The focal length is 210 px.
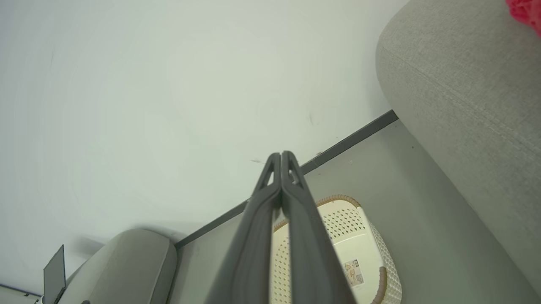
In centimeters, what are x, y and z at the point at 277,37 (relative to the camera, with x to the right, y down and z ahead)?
(1.4, -26.8, 49.1)

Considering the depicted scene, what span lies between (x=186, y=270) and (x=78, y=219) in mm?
662

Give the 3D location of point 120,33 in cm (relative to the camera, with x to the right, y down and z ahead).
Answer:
(-35.7, -27.6, 47.1)

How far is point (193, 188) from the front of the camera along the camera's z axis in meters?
0.877

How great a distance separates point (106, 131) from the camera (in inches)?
26.65

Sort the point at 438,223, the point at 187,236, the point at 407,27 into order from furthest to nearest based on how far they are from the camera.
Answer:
the point at 187,236
the point at 438,223
the point at 407,27

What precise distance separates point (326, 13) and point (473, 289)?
0.598 metres

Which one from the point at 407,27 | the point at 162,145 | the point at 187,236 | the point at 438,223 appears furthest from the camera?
the point at 187,236

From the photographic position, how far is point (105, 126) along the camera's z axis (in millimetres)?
663

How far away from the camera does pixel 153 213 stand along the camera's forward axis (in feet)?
3.316

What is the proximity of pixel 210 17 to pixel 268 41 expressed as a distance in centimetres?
14.1

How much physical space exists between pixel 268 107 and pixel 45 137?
70.4 centimetres

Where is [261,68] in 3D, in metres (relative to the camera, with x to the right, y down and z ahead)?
(-0.026, -0.214, 0.541)

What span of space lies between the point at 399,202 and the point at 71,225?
62.77 inches

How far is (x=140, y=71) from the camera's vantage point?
541 mm

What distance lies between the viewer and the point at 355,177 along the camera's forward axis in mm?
637

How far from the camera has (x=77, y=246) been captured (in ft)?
4.067

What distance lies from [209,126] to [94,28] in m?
0.360

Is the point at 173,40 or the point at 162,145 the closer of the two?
the point at 173,40

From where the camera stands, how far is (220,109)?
0.623m

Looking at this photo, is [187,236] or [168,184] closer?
[168,184]

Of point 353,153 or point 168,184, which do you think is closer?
point 353,153

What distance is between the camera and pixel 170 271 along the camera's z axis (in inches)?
38.65
